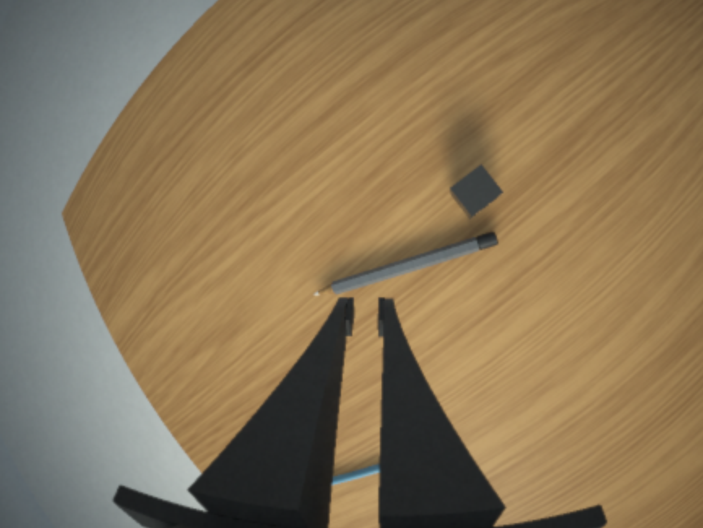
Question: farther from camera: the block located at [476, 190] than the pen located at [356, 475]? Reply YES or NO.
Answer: NO

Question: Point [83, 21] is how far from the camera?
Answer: The camera is 127.1 centimetres from point [83, 21].

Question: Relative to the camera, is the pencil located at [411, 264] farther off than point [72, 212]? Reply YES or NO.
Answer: NO

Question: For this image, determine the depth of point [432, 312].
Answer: Roughly 25.3 centimetres from the viewpoint.

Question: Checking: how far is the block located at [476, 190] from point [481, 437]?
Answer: Best guess: 19.2 centimetres.

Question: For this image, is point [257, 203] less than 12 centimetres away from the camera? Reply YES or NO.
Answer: NO

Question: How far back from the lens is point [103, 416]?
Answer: 131.1 centimetres, roughly.

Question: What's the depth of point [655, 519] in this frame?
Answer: Estimated at 19.9 centimetres.

